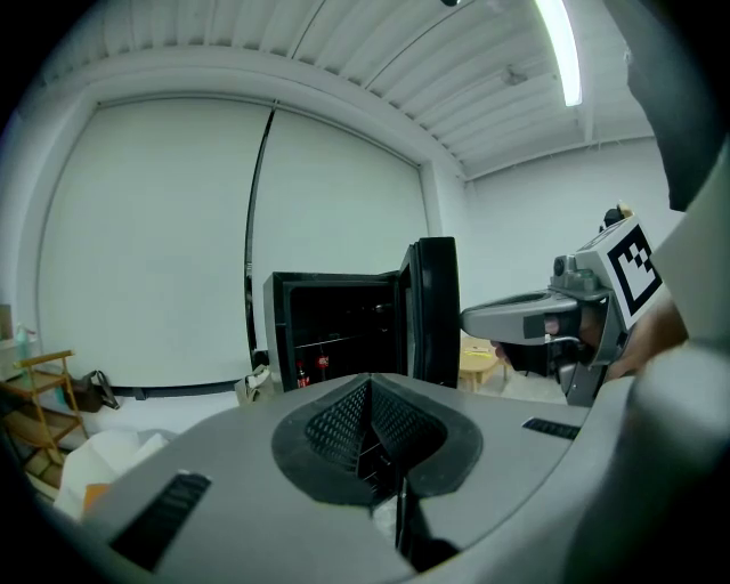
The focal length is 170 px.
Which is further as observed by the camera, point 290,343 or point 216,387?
point 216,387

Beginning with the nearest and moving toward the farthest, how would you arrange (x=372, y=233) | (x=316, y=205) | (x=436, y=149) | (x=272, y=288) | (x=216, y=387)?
1. (x=272, y=288)
2. (x=216, y=387)
3. (x=316, y=205)
4. (x=372, y=233)
5. (x=436, y=149)

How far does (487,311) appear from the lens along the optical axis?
0.429 feet

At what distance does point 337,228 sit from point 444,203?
4.559 feet

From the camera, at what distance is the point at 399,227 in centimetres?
162.9

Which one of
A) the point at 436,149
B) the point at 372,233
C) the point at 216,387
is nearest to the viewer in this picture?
the point at 216,387

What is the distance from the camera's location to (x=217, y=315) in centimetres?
80.2

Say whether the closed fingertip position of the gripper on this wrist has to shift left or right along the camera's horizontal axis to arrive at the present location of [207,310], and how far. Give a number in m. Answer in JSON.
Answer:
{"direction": "left", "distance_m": 0.907}

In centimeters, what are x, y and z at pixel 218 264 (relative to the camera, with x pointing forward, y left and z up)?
(80.2, 84.5, 15.7)

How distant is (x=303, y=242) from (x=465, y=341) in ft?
5.43

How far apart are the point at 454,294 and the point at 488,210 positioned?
2913mm

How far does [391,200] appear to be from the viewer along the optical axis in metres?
1.58

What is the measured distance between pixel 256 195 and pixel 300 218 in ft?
1.09

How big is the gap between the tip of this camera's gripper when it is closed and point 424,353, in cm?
5.6

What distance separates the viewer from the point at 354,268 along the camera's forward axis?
1.34m

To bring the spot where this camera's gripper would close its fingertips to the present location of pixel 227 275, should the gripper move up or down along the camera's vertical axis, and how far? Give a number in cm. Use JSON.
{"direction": "up", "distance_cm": 14.6}

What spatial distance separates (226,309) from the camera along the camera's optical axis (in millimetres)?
835

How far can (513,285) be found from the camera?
1.94m

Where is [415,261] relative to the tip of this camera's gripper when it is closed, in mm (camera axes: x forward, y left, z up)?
(37, -35, 79)

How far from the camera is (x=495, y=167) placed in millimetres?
1847

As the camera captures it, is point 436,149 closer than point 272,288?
No

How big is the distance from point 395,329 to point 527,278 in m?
2.43

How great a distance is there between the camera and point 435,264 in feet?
0.45

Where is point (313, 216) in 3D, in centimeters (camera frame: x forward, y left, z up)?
(115.0, 38.2, 54.1)

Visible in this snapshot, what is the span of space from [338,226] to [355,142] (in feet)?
3.12

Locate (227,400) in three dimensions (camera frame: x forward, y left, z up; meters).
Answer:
(0.744, 0.812, -0.642)

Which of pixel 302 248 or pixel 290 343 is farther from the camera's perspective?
pixel 302 248
